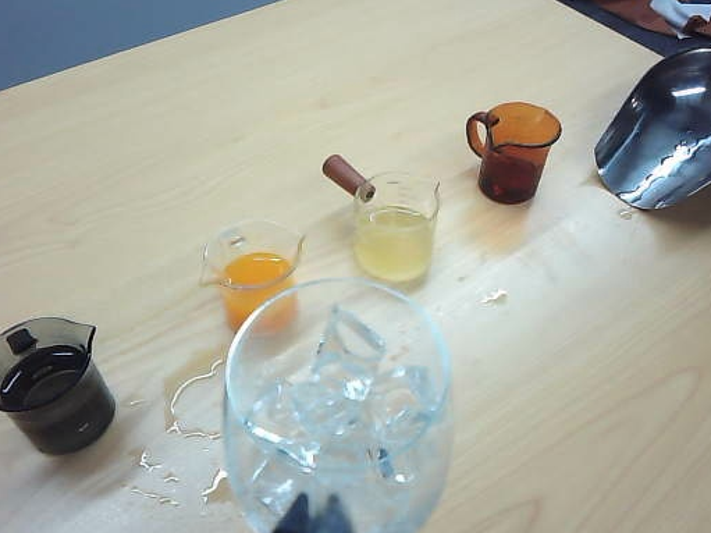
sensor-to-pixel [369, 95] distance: 617 mm
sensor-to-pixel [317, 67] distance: 648 mm
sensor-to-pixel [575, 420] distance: 389 mm
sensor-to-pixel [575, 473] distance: 367 mm
